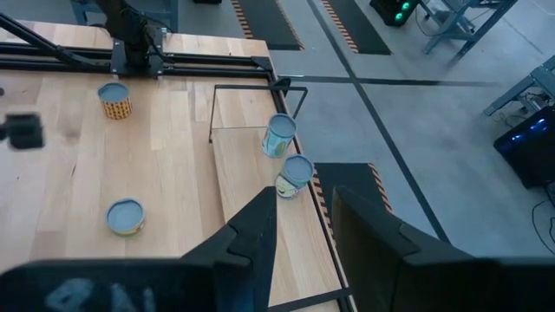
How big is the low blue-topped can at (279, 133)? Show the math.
True size ≈ 10.4 cm
Opposite edges: (271, 157), (286, 115)
Size in the image = √((286 − 271)² + (157 − 115)²) = 45 px
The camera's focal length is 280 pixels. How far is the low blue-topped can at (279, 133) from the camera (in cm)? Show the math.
Depth = focal length × true size ÷ size in the image = 280 × 10.4 ÷ 45 = 64.7 cm
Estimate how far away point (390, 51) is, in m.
3.00
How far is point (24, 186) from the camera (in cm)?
52.7
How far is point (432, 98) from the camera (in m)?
2.70
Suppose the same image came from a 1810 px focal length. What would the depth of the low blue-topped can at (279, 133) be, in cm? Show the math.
Depth = focal length × true size ÷ size in the image = 1810 × 10.4 ÷ 45 = 418.3 cm
